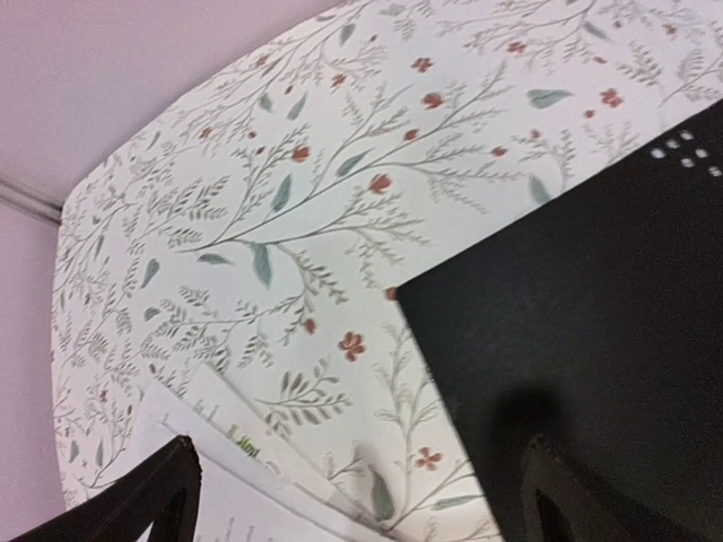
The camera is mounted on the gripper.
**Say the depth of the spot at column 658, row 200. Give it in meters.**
It's roughly 0.175 meters from the lens.

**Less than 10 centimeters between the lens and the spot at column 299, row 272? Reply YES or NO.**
NO.

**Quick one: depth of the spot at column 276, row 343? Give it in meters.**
0.243 meters from the camera.

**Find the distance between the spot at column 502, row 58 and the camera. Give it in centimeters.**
Looks like 24.1 centimeters.

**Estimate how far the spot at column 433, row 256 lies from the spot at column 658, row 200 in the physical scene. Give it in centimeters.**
I get 14.2 centimeters.

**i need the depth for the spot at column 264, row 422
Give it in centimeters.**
Depth: 22.9 centimeters.

